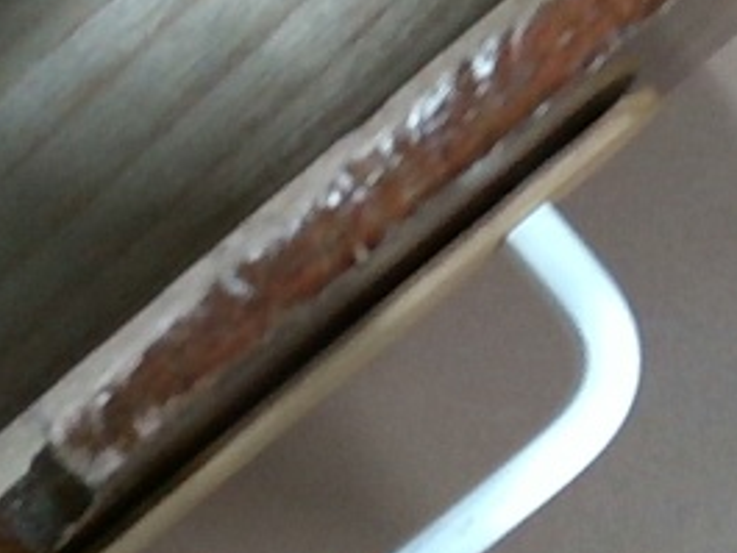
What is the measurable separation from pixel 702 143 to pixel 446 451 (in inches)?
4.33

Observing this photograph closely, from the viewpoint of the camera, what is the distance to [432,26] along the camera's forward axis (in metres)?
0.21

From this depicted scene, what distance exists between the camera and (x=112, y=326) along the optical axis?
0.680 ft

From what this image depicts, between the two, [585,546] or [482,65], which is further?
[585,546]

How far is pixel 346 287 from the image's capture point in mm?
112

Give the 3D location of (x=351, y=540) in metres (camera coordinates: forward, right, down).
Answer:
(0.296, -0.005, 0.074)

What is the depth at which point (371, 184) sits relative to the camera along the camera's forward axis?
0.11 m

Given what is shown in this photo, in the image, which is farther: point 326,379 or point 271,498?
point 271,498

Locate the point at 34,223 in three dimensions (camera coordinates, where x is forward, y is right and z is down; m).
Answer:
(0.207, -0.064, -0.010)

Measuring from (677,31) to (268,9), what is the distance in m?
0.10

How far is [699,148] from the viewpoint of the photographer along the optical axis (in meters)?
0.30

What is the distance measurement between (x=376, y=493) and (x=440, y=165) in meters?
0.20

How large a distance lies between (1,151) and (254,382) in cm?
11.1

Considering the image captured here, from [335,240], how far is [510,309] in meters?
0.20

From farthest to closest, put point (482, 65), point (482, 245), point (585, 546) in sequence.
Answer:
point (585, 546) > point (482, 245) > point (482, 65)

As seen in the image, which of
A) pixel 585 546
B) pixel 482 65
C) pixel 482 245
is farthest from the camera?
pixel 585 546

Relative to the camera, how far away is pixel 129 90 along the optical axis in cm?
20.7

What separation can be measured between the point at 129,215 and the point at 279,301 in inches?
4.27

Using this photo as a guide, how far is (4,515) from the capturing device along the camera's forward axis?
4.19 inches

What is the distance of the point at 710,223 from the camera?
0.982 feet

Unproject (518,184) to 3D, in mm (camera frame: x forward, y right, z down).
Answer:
(128, 17, -10)

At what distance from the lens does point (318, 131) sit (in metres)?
0.21
